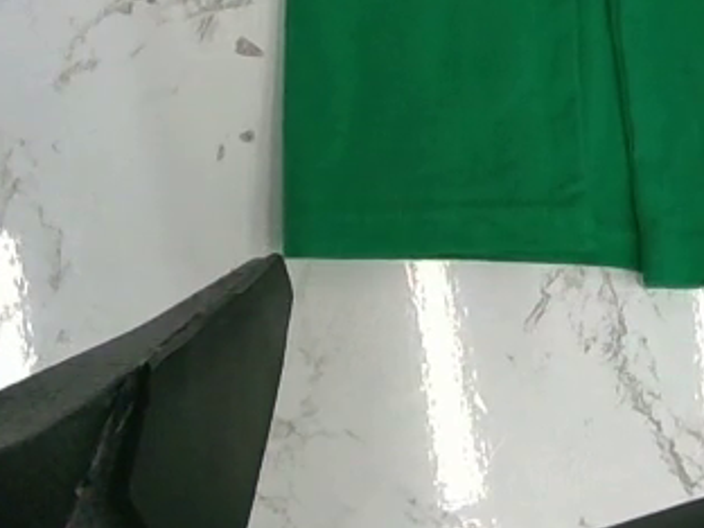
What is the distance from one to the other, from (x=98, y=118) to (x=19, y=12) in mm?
45

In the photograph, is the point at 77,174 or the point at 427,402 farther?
the point at 427,402

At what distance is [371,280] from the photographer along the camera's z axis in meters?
0.356

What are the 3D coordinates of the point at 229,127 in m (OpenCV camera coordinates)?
(-0.046, -0.052, 0.342)

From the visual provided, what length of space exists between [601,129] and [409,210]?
3.70 inches

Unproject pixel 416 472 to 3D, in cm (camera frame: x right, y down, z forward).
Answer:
(2.6, 8.2, 36.2)

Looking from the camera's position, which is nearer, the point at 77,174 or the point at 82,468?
the point at 82,468

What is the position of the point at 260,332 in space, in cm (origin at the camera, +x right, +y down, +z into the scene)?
(-1.3, 1.0, 13.8)

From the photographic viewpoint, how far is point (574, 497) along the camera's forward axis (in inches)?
14.85

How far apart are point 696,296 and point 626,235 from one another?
47 millimetres

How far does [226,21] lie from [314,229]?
0.281 feet

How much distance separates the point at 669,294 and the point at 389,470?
14.4 cm

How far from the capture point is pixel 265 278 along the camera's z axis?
0.138m

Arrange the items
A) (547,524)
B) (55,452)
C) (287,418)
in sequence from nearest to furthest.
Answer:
1. (55,452)
2. (287,418)
3. (547,524)

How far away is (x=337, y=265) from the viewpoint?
0.352m

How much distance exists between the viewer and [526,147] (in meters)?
0.363

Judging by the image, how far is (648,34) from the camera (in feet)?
1.220

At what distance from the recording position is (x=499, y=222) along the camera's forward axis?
0.361 meters

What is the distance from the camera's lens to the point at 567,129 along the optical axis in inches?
14.40

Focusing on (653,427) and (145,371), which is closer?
(145,371)

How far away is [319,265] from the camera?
351mm

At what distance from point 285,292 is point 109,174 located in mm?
198

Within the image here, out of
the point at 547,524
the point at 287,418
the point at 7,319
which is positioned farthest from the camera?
the point at 547,524
